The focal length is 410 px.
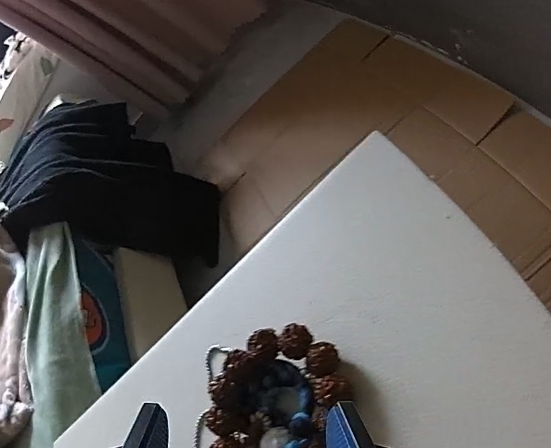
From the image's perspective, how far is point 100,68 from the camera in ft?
4.256

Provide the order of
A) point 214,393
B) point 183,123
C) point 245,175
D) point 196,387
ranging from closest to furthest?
point 214,393
point 196,387
point 245,175
point 183,123

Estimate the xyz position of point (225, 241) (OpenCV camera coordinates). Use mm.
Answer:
(-127, 45, 1049)

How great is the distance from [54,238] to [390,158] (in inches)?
25.62

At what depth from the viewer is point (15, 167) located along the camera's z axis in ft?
3.540

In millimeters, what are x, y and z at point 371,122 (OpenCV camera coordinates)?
(217, -234, 907)

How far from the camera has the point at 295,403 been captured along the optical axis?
0.205m

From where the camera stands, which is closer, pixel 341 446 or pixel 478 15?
pixel 341 446

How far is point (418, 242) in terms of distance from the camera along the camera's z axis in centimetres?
20.6

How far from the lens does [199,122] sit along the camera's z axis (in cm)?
143.8

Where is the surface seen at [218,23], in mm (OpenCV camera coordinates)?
(-194, -759, 1409)

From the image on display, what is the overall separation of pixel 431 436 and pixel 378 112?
2.762 feet

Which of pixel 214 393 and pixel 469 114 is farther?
pixel 469 114

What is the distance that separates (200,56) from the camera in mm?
1458

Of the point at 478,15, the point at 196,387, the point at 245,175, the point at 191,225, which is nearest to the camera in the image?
the point at 196,387

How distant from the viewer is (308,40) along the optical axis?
4.066ft

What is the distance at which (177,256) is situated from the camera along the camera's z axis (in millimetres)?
967

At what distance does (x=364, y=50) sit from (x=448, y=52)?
0.907ft

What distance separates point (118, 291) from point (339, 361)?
2.076ft

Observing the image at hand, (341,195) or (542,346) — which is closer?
(542,346)

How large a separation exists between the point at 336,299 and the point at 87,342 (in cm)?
46.5

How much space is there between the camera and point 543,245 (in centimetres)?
55.1

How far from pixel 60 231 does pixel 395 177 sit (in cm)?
66.6
